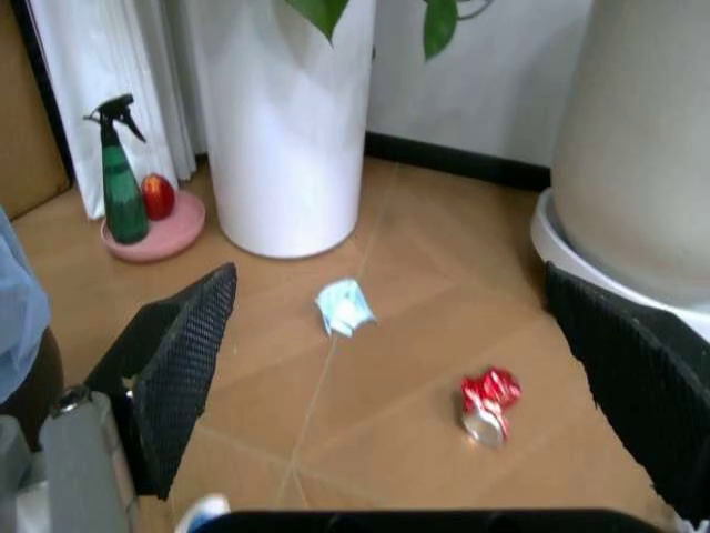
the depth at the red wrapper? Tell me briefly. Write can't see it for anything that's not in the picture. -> In this image, the depth of the red wrapper is roughly 50.4 cm.
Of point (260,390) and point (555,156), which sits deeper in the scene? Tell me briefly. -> From the camera's viewpoint, the farther of point (260,390) and point (555,156) is point (555,156).
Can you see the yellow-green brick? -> No
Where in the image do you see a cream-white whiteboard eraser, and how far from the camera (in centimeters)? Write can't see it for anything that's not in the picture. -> can't see it
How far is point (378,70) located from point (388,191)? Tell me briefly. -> Going straight from point (378,70) to point (388,191) covers 28.6 cm.
